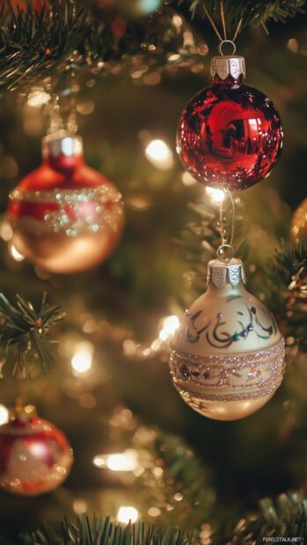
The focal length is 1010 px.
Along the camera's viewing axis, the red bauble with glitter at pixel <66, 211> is 0.587 m out.
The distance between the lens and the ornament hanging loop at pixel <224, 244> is 0.518 m.
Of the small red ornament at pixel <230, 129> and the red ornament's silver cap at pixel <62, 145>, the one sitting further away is the red ornament's silver cap.
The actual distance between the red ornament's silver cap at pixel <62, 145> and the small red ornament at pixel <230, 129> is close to 0.151 m.
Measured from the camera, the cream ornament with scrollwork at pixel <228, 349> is 0.492 m away.
